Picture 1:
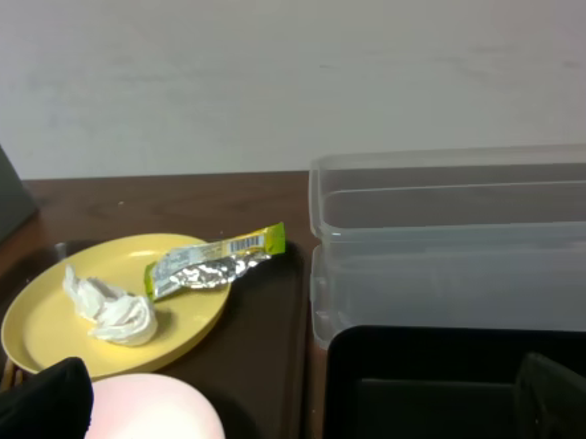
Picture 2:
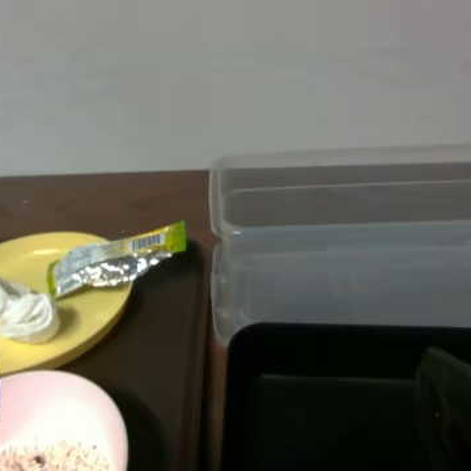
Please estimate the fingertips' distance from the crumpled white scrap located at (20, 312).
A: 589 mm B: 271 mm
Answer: B
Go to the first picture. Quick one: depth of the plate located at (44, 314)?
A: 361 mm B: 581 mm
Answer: A
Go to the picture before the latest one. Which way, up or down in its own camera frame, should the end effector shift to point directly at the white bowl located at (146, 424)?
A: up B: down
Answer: B
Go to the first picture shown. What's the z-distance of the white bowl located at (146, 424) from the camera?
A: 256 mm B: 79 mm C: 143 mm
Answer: A
